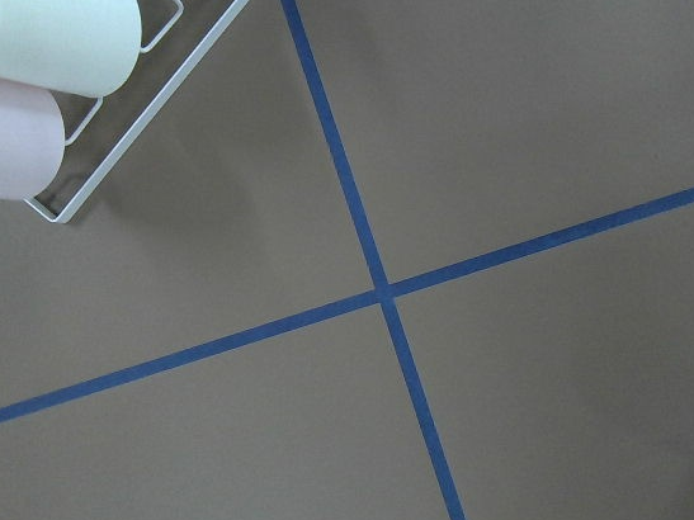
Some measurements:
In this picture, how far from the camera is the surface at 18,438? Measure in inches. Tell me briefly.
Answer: 17.2 in, roughly.
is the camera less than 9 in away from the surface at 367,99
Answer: No
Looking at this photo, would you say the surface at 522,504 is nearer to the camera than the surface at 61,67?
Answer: No
